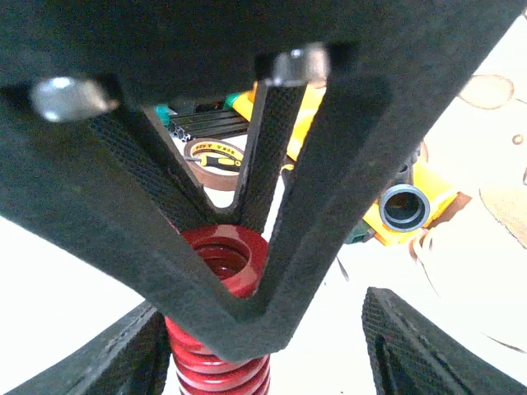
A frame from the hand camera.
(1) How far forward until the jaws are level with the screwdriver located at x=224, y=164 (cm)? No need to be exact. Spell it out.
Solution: thirty-three centimetres
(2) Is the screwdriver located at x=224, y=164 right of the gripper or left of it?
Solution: left
